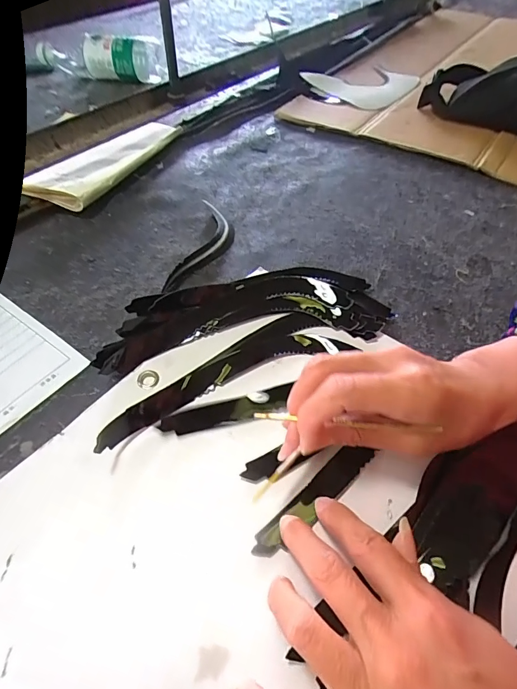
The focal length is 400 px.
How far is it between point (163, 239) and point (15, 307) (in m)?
0.154

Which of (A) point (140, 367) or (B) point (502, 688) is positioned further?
(A) point (140, 367)

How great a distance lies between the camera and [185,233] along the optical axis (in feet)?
1.383

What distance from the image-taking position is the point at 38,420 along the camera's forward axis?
282 mm

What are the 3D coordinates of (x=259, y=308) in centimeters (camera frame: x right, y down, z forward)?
(0.1, -3.1, 33.7)

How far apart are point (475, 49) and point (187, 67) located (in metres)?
0.630

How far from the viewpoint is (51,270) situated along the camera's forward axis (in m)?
0.389

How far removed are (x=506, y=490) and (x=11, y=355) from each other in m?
0.367

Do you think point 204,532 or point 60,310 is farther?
point 60,310

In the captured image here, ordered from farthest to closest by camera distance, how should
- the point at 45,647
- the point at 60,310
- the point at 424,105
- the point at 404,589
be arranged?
the point at 424,105, the point at 60,310, the point at 45,647, the point at 404,589

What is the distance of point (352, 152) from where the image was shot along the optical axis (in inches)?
20.71

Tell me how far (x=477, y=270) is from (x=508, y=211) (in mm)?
119

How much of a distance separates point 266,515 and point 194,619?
0.064 metres

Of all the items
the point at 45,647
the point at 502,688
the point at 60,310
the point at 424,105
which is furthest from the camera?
the point at 424,105

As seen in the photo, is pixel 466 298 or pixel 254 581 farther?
pixel 466 298

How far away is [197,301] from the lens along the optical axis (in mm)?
338

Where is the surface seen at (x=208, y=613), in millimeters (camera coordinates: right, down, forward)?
(-26, 141, 208)

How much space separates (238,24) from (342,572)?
1319 mm

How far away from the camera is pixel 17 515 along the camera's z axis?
24.0 cm

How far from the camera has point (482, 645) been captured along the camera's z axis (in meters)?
0.148

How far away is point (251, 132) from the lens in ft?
1.913

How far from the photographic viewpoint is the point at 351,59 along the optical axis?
2.455ft

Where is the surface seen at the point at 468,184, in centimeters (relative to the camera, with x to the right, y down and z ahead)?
(25.1, -19.1, 47.3)
